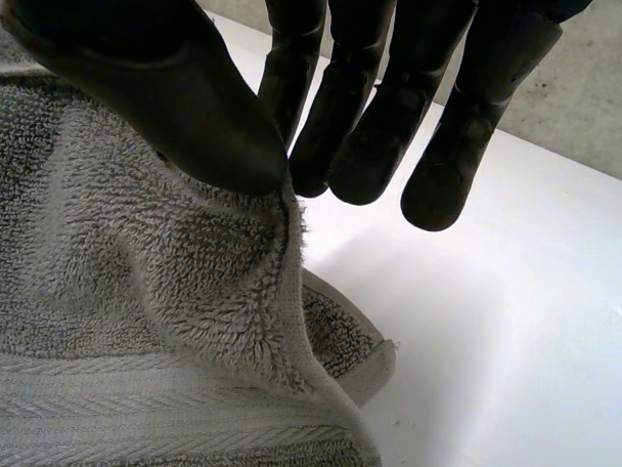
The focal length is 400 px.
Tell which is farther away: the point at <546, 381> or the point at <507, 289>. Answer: Probably the point at <507, 289>.
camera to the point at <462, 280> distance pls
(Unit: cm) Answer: It's 26.1 centimeters away.
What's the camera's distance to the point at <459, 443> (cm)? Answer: Roughly 16.9 centimeters from the viewpoint.
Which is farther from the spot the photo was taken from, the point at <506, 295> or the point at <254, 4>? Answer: That would be the point at <254, 4>.
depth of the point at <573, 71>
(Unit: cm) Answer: The camera is 54.0 centimeters from the point at <573, 71>.
